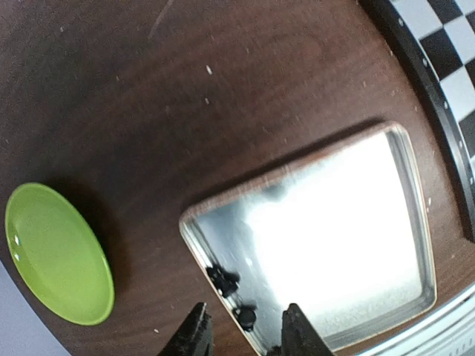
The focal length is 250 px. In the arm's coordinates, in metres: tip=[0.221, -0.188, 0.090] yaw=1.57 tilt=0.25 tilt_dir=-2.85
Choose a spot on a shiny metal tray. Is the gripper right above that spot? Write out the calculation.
Shiny metal tray: at (323, 233)
Where the gripper would land: (255, 237)
Gap right in the image: about 0.049 m
Gap up in the image: about 0.004 m
Image right, in the arm's axes = (cos(yaw), sin(yaw)) = (cos(1.57), sin(1.57)) = (0.001, 1.000)
Image up, in the arm's axes = (-sin(yaw), cos(yaw)) = (-1.000, 0.001)
Move = gap right * image right + gap up * image up = 0.049 * (0.001, 1.000) + 0.004 * (-1.000, 0.001) = (-0.004, 0.049) m
Goal = tip + move = (0.221, -0.188) + (-0.004, 0.049) = (0.217, -0.139) m
Length of the move = sqrt((-0.004)^2 + 0.049^2) = 0.049 m
Lined up (within 0.02 m)? 0.049 >= 0.02, so no
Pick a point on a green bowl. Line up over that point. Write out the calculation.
Green bowl: at (56, 252)
Where the gripper would land: (255, 237)
Gap right in the image: about -0.194 m
Gap up in the image: about -0.031 m
Image right, in the arm's axes = (cos(yaw), sin(yaw)) = (cos(1.57), sin(1.57)) = (0.001, 1.000)
Image up, in the arm's axes = (-sin(yaw), cos(yaw)) = (-1.000, 0.001)
Move = gap right * image right + gap up * image up = -0.194 * (0.001, 1.000) + (-0.031) * (-1.000, 0.001) = (0.031, -0.194) m
Goal = tip + move = (0.221, -0.188) + (0.031, -0.194) = (0.252, -0.382) m
Length of the move = sqrt(0.031^2 + (-0.194)^2) = 0.196 m
Lined up to begin with (within 0.02 m)? 0.196 >= 0.02, so no
